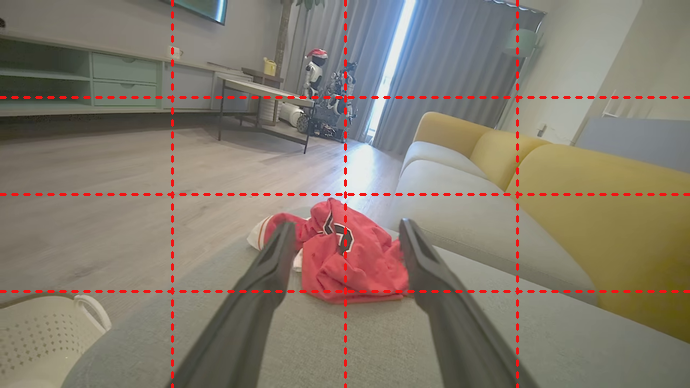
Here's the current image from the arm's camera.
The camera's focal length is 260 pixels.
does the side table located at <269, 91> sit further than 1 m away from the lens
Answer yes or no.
Yes
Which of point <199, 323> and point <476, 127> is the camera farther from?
point <476, 127>
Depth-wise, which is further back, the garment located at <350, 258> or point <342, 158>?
point <342, 158>
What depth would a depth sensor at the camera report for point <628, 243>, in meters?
0.67
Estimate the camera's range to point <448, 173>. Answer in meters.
1.37
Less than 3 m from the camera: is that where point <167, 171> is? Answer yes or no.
Yes
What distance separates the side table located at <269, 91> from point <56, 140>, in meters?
1.27
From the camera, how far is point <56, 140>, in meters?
1.35
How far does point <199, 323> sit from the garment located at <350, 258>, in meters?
0.17
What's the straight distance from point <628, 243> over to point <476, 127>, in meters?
2.34
